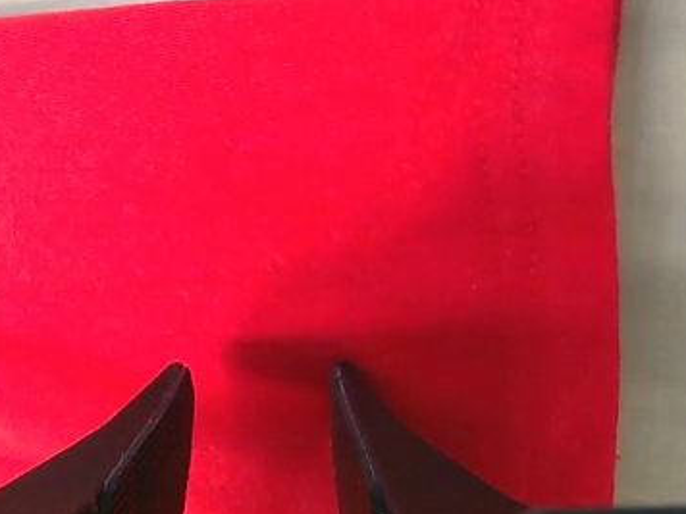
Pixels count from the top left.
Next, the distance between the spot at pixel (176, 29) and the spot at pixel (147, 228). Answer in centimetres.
4.1cm
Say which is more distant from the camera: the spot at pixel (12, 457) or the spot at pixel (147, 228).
the spot at pixel (12, 457)
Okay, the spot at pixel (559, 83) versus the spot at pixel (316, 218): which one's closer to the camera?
the spot at pixel (559, 83)
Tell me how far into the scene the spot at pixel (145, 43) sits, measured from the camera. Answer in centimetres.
14.7cm
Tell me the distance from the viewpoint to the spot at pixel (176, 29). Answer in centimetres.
14.4cm
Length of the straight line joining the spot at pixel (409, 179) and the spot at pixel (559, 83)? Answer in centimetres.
2.9cm
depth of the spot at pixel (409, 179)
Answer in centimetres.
13.5cm
